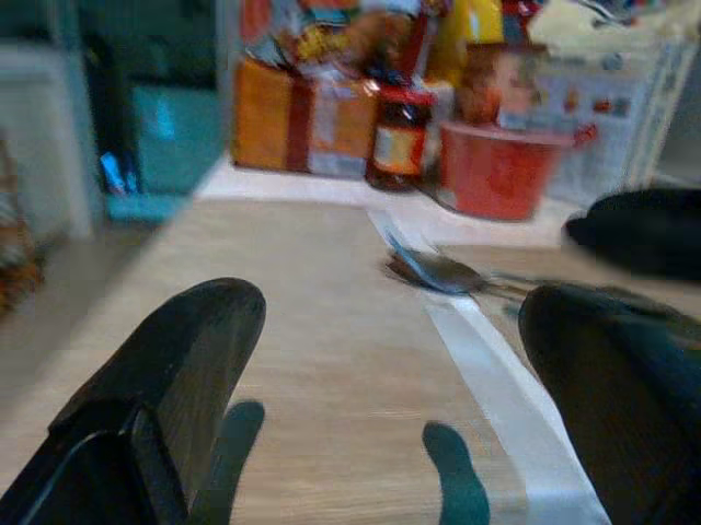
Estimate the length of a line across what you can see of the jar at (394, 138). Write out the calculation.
Real size ≈ 5.3 cm
Edges: (374, 135), (423, 143)
Size in pixels = √((423 - 374)² + (143 - 135)²) = 50 px
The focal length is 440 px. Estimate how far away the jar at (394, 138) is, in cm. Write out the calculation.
Depth = focal length · real size / size in pixels = 440 · 5.3 / 50 = 46.6 cm
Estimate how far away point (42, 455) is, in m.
0.053
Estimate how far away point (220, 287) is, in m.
0.092
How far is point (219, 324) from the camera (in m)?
0.081
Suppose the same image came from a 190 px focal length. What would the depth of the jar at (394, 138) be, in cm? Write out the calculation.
Depth = focal length · real size / size in pixels = 190 · 5.3 / 50 = 20.1 cm
